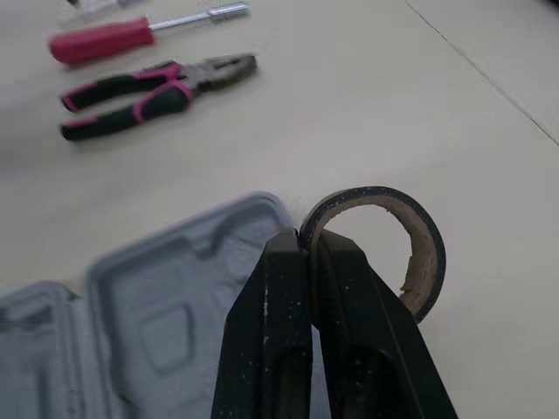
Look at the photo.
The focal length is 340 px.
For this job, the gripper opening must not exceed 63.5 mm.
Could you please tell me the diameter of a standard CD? 12 centimetres
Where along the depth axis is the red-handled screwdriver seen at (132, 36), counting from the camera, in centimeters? The z-distance from the camera to the red-handled screwdriver seen at (132, 36) is 29.7 centimeters.
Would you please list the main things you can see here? Screwdriver, pliers, tape roll, grey plastic case, dark gripper
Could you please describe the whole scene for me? A dark gripper reaches in from the bottom and is at the edge of a black roll of tape with a brown cardboard core. Behind it, an open grey plastic case lies on a pale surface. A pair of pliers with black and pink handles and a red-handled screwdriver lie further back.
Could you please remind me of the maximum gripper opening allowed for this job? The maximum gripper opening allowed is 63.5 mm.
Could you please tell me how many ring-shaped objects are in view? There is one ring-shaped object in view.
